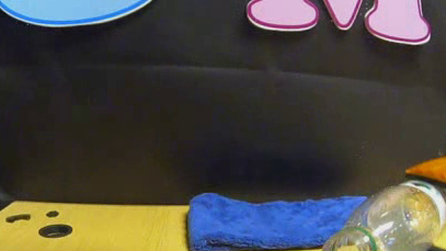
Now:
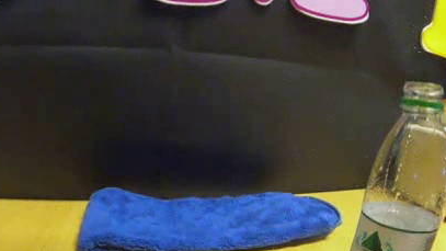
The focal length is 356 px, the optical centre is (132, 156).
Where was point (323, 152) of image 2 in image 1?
[391, 161]
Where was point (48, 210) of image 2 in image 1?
[149, 214]
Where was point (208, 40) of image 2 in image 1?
[298, 61]
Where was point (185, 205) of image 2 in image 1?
[275, 208]
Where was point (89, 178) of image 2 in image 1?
[184, 184]
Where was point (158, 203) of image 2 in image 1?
[250, 206]
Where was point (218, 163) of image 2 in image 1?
[304, 171]
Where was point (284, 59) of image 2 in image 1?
[361, 78]
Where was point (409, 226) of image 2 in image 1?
moved
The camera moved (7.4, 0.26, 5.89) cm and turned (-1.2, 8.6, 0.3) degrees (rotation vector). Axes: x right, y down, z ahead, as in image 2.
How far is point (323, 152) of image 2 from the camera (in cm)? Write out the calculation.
In image 1: (391, 161)
Lens distortion: too large to triangulate
Depth by eye ≈ 53.0 cm
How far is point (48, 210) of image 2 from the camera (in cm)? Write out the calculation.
In image 1: (149, 214)
Lens distortion: too large to triangulate
Depth by eye ≈ 55.2 cm
